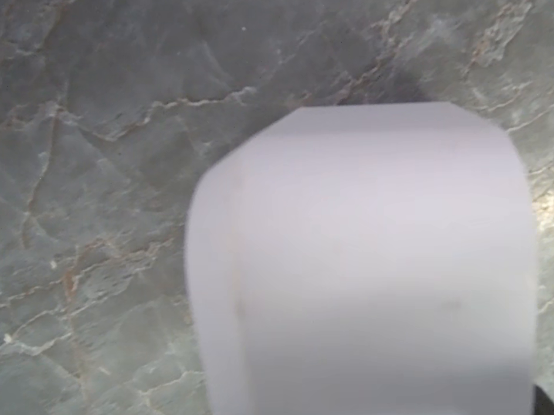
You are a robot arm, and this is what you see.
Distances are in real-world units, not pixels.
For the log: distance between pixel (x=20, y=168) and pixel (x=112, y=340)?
About 6.0 centimetres.

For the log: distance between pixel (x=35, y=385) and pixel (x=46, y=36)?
About 11.5 centimetres.

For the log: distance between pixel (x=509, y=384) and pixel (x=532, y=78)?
About 8.4 centimetres.

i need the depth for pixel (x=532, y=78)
About 9.9 centimetres.

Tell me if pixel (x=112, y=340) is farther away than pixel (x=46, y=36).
Yes.

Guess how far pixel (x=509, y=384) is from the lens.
About 5.5 centimetres.

